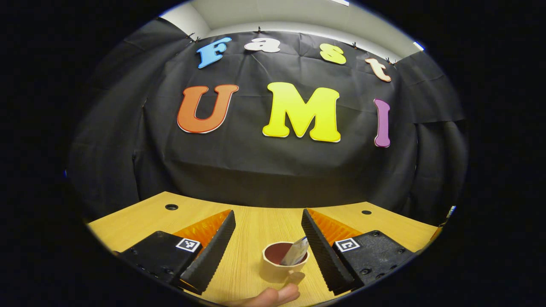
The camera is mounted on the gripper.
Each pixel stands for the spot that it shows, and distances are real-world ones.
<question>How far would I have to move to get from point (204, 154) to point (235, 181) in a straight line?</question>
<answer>17.7 centimetres</answer>
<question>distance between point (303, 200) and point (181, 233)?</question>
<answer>54.6 centimetres</answer>
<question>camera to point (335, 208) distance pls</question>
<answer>55.5 centimetres</answer>
